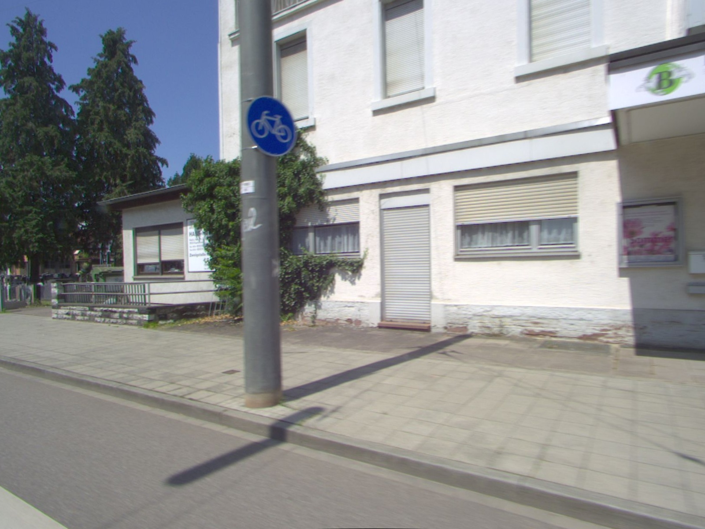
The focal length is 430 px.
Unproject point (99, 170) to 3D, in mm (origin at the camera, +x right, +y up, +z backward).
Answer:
(-15810, 5671, -27935)

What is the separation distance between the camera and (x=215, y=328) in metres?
10.1

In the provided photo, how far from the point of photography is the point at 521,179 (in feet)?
24.9

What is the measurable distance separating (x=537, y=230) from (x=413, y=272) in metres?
2.51

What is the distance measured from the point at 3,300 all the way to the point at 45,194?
11.1 metres

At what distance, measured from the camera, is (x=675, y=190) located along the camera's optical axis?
20.7ft

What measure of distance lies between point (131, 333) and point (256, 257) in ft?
21.9

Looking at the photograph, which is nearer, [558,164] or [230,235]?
[558,164]

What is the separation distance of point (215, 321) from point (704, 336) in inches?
388

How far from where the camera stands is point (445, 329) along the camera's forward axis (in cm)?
829

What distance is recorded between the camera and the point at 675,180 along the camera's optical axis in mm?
6313

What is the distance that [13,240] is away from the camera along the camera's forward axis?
22949mm

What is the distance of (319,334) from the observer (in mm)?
8724

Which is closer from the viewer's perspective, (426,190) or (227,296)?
(426,190)

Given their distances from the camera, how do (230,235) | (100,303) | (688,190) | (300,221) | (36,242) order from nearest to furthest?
1. (688,190)
2. (300,221)
3. (230,235)
4. (100,303)
5. (36,242)

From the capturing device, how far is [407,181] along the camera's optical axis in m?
8.80

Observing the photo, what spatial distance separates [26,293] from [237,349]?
565 inches

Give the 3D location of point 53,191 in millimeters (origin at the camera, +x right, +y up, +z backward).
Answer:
(-17222, 4005, -25751)

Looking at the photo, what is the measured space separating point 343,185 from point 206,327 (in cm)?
448

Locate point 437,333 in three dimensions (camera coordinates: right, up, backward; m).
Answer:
(1.65, -1.28, -8.32)

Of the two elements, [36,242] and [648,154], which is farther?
[36,242]

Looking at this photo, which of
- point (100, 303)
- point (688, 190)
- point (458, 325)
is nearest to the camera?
point (688, 190)

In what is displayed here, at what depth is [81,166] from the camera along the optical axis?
2721cm
